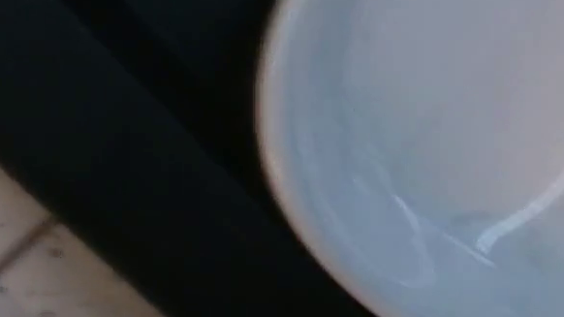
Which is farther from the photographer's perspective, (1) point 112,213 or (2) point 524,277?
(2) point 524,277

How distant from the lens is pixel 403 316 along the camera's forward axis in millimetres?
175

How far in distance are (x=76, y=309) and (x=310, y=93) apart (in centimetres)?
6.4

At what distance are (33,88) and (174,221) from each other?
0.032 m

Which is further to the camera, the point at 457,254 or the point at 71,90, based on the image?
the point at 457,254

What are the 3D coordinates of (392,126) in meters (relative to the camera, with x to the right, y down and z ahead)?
(0.025, -0.007, 0.197)

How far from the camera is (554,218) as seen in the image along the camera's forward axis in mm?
213

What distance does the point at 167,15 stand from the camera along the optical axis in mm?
185

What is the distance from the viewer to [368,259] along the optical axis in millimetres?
174

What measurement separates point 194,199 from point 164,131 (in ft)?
0.044

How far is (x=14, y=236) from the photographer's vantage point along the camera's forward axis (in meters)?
0.177

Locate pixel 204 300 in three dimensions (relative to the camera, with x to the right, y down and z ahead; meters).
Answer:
(-0.014, 0.026, 0.163)

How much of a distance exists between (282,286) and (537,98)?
0.090 m

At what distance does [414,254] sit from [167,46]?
0.068 m

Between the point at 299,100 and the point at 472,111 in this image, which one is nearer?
the point at 299,100

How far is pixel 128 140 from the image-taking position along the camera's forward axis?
153 millimetres

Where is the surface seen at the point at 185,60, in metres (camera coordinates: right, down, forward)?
(-0.020, -0.020, 0.188)

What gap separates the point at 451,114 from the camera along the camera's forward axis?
20.7 centimetres

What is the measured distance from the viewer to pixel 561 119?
0.220 meters

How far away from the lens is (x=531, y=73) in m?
0.215
